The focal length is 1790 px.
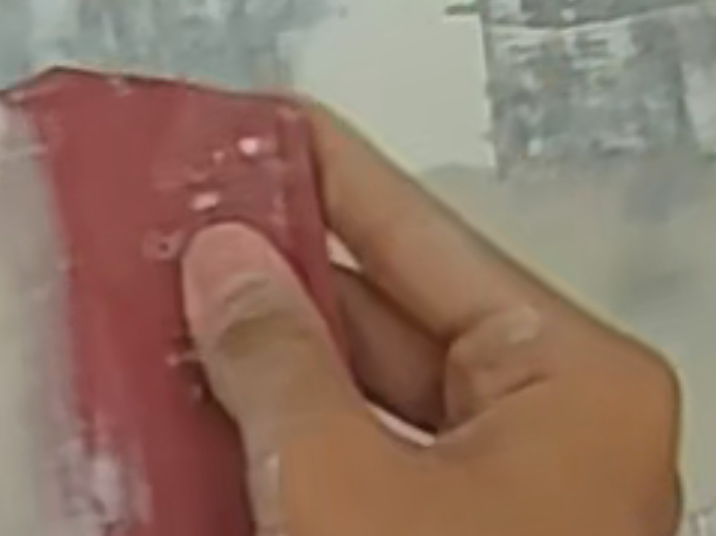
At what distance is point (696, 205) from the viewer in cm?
41.3

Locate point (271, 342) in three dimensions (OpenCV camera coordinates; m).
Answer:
(-0.014, 0.012, 0.280)

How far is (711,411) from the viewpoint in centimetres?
39.8

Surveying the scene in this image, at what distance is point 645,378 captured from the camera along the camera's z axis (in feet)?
0.917

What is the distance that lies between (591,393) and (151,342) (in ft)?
0.249

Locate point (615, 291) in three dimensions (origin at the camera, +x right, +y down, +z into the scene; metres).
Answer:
(0.055, 0.005, 0.397)

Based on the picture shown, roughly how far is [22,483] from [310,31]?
12.9 cm

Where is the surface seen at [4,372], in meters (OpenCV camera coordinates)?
(-0.061, 0.018, 0.302)

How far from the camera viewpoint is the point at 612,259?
1.310 ft

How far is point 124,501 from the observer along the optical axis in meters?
0.297

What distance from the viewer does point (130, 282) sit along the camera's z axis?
0.304 meters

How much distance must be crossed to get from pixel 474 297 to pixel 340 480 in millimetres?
43

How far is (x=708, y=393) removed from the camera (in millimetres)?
399

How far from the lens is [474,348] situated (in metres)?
0.281

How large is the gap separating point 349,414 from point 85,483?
5.7 centimetres

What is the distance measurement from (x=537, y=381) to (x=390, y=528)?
0.036m

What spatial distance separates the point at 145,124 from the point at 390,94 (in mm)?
90

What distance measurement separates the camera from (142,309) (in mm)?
303
